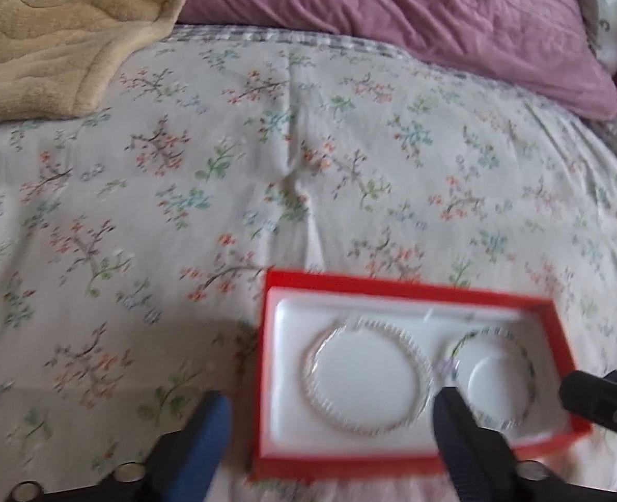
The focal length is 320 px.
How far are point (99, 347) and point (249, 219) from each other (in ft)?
0.445

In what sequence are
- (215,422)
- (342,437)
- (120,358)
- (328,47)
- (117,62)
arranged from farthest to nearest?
1. (328,47)
2. (117,62)
3. (120,358)
4. (342,437)
5. (215,422)

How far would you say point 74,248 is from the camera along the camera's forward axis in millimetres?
236

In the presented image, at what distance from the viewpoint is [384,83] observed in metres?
0.373

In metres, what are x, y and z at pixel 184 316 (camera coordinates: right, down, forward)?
(-0.075, 0.038, 0.216)

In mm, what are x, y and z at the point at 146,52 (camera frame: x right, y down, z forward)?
(-191, -235, 370)

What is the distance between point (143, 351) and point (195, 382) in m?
0.037

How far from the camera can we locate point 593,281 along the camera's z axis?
0.287m

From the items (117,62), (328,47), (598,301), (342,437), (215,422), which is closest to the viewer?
(215,422)

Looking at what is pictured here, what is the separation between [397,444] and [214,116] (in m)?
0.291

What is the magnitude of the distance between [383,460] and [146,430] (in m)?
0.120

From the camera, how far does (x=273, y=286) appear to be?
0.191 meters

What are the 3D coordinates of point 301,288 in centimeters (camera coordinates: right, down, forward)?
(-0.4, 1.9, 19.3)

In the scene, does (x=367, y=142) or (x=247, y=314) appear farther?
(x=367, y=142)

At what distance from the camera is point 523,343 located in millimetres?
198

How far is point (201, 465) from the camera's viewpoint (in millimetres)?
82

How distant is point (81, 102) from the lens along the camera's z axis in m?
0.300

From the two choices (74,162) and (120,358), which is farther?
(74,162)

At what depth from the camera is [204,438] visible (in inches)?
3.41

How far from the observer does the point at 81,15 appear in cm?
36.9

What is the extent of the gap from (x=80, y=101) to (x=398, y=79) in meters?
0.332

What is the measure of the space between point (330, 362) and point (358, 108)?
0.249 m

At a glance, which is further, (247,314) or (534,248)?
(534,248)
